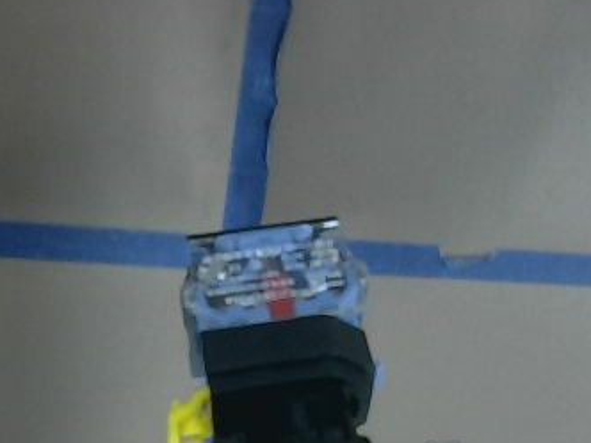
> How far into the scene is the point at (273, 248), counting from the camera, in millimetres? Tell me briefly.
The camera is separated from the point at (273, 248) by 166 mm.
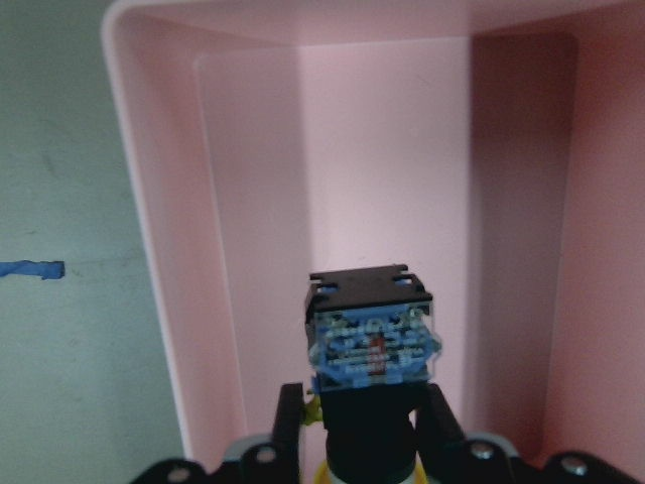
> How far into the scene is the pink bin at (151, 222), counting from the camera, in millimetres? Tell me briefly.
The camera is separated from the pink bin at (151, 222) by 190 mm.
